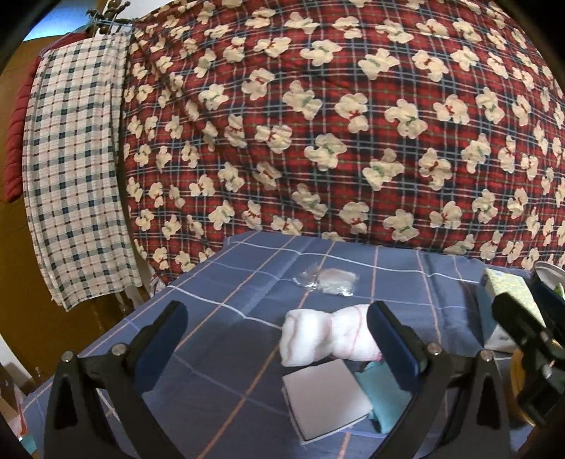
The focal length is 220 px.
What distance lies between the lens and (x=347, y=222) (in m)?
0.42

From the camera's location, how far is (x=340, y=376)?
0.14 m

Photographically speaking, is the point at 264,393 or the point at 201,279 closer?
the point at 264,393

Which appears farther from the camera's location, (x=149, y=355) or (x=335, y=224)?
(x=335, y=224)

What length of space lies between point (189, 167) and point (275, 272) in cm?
39.8

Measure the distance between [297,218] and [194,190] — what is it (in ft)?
0.96

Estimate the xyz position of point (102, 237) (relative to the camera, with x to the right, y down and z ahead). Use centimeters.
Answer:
(-58.5, -1.5, 55.6)

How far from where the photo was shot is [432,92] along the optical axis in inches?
9.20

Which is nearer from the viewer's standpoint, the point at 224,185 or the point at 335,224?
the point at 335,224

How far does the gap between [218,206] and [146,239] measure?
0.31m

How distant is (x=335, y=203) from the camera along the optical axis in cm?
40.5

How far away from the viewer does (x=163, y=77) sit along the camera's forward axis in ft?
1.37

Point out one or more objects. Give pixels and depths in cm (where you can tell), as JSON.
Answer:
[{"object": "folded teal cloth", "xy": [379, 395], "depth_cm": 12.5}, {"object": "rolled white-and-pink towel", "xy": [326, 333], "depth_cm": 16.7}, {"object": "blue checked tablecloth", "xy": [229, 292], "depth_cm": 28.6}, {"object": "folded white cloth", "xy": [309, 338], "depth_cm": 16.1}, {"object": "small clear plastic bag", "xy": [328, 281]}]

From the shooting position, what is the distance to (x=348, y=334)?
0.571 feet

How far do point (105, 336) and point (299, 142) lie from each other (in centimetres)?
43.8

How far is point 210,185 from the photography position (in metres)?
0.54

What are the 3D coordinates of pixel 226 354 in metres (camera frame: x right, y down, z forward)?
(-0.050, 0.113, 0.191)

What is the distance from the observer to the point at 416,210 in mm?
342
